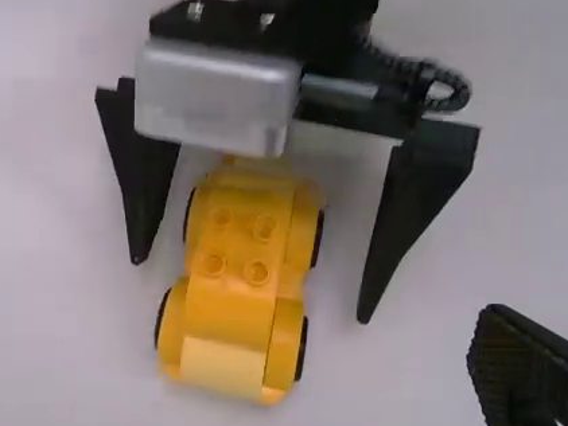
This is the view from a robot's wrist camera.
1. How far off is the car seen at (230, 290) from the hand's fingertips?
4.2 in
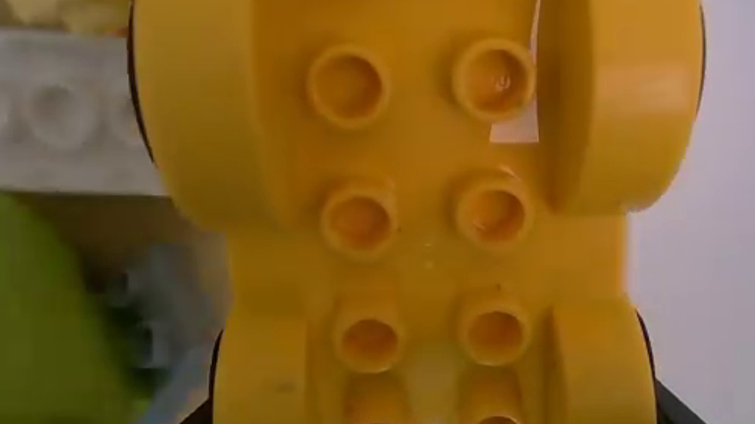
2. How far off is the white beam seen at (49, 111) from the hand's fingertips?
3.7 in
